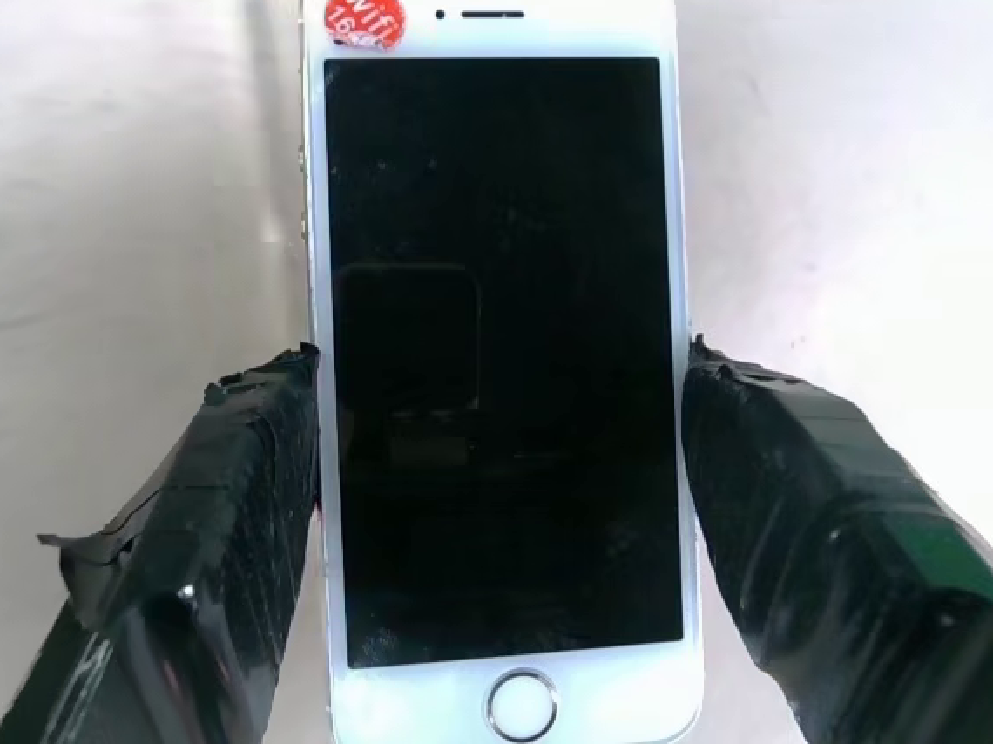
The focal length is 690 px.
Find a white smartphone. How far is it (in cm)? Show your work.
Position in the image: (493, 344)
Edge pixels: (320, 355), (687, 339)
Span in the image = √((687 − 320)² + (355 − 339)²) = 367 px
Real span ≈ 5.2 cm
Depth = focal length × real span / span in the image = 690 × 5.2 / 367 = 9.8 cm
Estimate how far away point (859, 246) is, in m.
0.139
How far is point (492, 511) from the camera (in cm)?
9.4
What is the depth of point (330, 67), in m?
0.096
